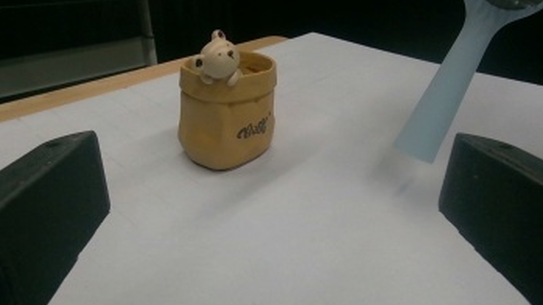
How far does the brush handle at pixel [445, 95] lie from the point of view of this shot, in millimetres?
approximately 235 mm
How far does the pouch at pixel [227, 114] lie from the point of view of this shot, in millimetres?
approximately 252 mm
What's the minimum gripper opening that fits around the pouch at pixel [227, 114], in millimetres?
approximately 73 mm
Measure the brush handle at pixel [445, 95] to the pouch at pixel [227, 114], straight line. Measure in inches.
approximately 6.1 in
